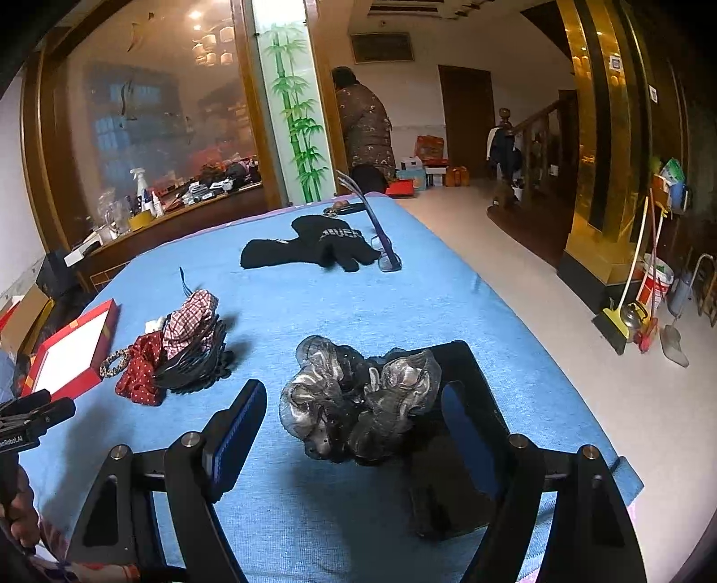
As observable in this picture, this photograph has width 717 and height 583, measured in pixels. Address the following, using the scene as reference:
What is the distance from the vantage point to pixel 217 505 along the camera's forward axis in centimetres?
14.9

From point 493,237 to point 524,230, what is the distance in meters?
0.339

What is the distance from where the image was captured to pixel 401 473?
16.1cm

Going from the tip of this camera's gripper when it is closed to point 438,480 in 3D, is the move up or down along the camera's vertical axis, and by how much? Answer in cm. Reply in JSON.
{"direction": "down", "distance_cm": 7.4}

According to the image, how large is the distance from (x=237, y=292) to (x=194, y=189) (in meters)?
0.739

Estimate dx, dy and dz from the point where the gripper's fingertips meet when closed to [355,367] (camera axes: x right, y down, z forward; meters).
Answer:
(0.000, 0.004, 0.061)

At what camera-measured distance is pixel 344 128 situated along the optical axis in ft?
4.702

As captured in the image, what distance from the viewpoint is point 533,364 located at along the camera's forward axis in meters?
0.209

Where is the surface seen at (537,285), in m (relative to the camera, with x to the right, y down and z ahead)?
(1.211, -0.161, 1.514)

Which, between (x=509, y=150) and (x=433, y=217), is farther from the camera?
(x=433, y=217)

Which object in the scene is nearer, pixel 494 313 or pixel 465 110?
pixel 494 313

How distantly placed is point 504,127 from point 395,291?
2803 mm

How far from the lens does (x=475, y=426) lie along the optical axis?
3.00 inches

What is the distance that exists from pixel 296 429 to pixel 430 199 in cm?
356.7

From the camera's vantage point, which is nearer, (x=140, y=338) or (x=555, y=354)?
(x=140, y=338)

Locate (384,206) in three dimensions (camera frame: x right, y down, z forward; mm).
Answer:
(78, -261, 657)

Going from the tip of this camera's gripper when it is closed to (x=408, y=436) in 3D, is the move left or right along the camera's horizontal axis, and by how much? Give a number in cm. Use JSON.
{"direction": "right", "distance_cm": 3.8}

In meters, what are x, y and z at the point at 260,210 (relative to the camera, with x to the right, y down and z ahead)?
(-0.337, -0.359, 0.906)

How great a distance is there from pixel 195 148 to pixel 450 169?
3.799 metres

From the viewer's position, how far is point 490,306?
0.934 ft

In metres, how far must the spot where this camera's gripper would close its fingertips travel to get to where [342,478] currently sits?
0.088

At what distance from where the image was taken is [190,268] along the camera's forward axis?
0.528 m

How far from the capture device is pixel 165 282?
1.632 feet

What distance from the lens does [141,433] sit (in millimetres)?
201

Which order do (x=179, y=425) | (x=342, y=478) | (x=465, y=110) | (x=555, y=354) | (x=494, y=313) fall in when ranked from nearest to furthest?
(x=342, y=478) → (x=179, y=425) → (x=494, y=313) → (x=555, y=354) → (x=465, y=110)

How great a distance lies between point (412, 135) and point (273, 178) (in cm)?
378.5

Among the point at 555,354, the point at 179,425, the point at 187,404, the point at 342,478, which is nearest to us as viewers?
the point at 342,478
